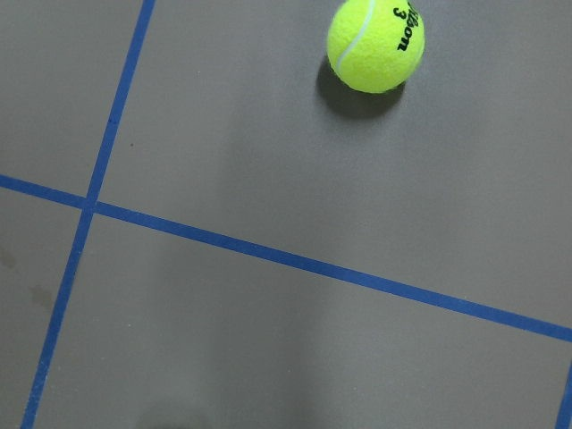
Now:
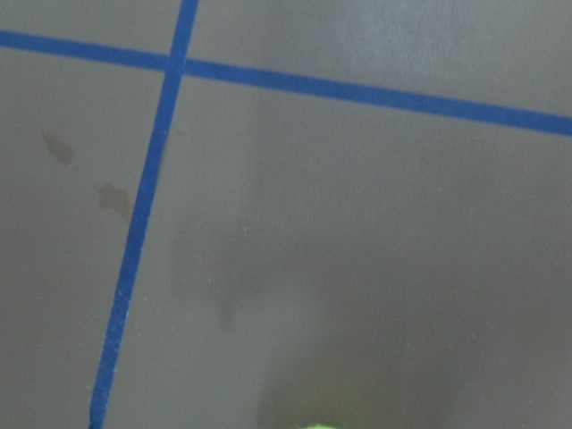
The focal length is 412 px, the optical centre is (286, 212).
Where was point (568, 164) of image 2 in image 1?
[340, 304]
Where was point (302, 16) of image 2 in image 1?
[178, 191]
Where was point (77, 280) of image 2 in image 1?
[16, 357]
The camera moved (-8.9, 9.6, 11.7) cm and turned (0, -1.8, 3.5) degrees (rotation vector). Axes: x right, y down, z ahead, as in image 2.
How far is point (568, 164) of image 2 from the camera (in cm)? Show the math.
Same point in image 1: (340, 304)
Lens distortion: small
Without the rotation = (340, 304) rotated by (0, 1.8, -3.5) degrees = (359, 301)
Shift in x = 359 − 568 = -209 px
Pixels from centre = 359 − 286 = 73 px
Depth = (focal length × move right − pixels from centre × move ahead) / shift = (412 × (-8.9) − 73 × 11.7) / (-209) = (-3666.8 − 854.1) / (-209) = -4520.9 / (-209) = 21.6 cm
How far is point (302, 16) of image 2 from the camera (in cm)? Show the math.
Same point in image 1: (178, 191)
Lens distortion: small
Without the rotation = (178, 191) rotated by (0, 1.8, -3.5) degrees = (191, 197)
Shift in y = 197 − 16 = 181 px
Pixels from centre = 197 − 212 = -15 px
Depth = (focal length × move down − pixels from centre × move ahead) / shift = (412 × 9.6 − (-15) × 11.7) / 181 = (3955.2 − (-175.5)) / 181 = 4130.7 / 181 = 22.8 cm
